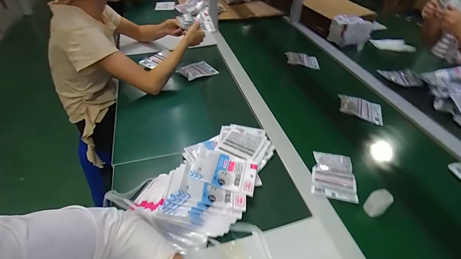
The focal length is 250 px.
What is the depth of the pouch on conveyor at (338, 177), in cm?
59.1
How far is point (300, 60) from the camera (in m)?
1.028
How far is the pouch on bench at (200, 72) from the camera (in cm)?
92.6
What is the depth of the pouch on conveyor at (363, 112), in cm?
79.6
